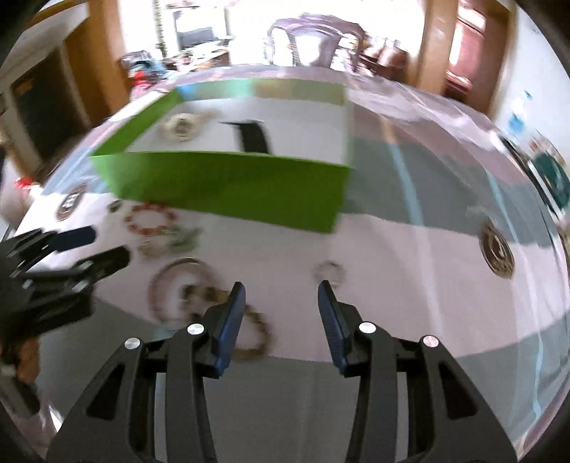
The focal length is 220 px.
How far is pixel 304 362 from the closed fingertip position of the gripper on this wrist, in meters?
0.054

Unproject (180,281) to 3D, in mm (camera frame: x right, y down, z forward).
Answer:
(-84, 41, 166)

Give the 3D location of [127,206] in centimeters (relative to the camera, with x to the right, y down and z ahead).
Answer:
(-18.6, -3.0, 21.7)

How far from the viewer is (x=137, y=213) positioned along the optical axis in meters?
0.210

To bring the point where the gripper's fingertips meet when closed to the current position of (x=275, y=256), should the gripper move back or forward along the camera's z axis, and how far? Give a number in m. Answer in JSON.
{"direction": "forward", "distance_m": 0.050}

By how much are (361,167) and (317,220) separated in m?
0.117

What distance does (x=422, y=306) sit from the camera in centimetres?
14.6

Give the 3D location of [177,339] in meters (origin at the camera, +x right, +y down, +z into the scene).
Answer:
(-0.040, 0.041, 0.069)

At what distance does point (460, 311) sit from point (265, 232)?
19.6 cm

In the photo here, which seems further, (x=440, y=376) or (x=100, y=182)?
(x=100, y=182)

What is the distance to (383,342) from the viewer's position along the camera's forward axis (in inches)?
2.58

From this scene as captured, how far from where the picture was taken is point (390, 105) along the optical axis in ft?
1.249

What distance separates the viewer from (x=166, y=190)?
0.618 ft

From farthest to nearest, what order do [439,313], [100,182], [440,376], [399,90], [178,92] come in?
[399,90] → [178,92] → [100,182] → [439,313] → [440,376]

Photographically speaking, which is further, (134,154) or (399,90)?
(399,90)

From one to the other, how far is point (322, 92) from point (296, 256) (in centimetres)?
23.4

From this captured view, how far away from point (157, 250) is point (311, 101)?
275 mm

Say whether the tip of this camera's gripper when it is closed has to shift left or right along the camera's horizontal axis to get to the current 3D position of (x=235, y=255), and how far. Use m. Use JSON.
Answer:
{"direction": "left", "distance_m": 0.039}

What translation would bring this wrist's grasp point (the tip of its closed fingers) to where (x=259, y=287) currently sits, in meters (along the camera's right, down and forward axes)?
(-0.018, 0.006, 0.034)

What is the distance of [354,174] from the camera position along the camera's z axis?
23.7cm

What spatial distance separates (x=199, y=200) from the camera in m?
0.190

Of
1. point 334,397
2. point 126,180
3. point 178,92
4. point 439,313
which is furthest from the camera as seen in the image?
point 178,92

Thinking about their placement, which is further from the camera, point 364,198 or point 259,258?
point 364,198

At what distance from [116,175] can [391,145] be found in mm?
360

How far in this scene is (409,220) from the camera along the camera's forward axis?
0.198 metres

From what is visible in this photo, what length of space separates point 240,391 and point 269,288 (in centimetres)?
8.1

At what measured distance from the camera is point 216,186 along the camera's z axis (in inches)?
6.64
